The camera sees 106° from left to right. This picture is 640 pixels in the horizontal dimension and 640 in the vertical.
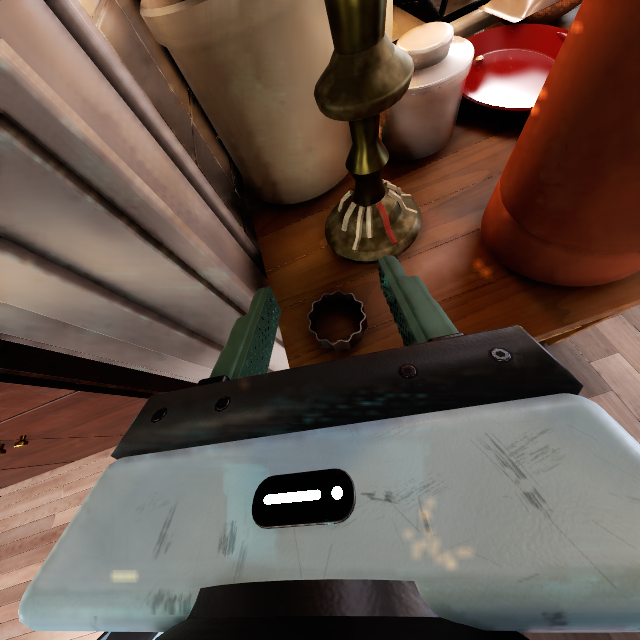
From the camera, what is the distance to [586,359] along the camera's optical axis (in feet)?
2.984

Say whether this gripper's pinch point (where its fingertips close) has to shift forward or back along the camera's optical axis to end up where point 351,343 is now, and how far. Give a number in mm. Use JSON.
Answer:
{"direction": "forward", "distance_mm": 53}

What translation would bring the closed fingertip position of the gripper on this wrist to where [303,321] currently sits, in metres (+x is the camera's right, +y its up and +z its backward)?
(-0.020, -0.023, -0.088)

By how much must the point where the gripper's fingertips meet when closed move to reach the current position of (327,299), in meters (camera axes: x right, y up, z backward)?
(0.004, -0.002, -0.077)

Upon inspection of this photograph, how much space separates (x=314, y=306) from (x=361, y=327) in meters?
0.050

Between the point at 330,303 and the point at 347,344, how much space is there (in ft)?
0.168

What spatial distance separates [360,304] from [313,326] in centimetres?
4.7

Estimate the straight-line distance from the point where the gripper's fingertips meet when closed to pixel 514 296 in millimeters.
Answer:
167

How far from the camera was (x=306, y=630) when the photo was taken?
27 millimetres

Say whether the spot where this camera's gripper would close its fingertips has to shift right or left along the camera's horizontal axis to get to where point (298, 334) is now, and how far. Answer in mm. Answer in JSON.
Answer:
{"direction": "left", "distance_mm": 25}

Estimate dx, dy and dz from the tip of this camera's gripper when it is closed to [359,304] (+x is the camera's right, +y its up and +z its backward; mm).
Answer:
(32, -8, -62)

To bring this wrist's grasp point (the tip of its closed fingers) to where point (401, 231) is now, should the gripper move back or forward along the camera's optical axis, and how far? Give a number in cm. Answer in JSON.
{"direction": "forward", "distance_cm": 8.3}

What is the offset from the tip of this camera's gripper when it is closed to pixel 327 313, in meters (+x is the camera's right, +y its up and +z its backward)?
(0.004, -0.015, -0.085)

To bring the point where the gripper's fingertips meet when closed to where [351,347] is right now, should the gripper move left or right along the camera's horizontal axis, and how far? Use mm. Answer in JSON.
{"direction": "right", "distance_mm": 24}

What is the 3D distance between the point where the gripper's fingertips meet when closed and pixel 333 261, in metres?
0.116

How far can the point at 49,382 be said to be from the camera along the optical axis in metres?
0.525

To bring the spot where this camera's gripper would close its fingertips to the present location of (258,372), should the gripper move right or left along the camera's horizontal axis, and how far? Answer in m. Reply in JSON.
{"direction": "left", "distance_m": 0.032}

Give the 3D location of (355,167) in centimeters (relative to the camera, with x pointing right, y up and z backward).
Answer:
(2.9, 12.3, -19.3)

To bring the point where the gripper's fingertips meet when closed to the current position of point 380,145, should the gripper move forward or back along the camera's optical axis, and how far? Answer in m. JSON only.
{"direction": "forward", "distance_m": 0.034}

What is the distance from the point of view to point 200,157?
305 millimetres
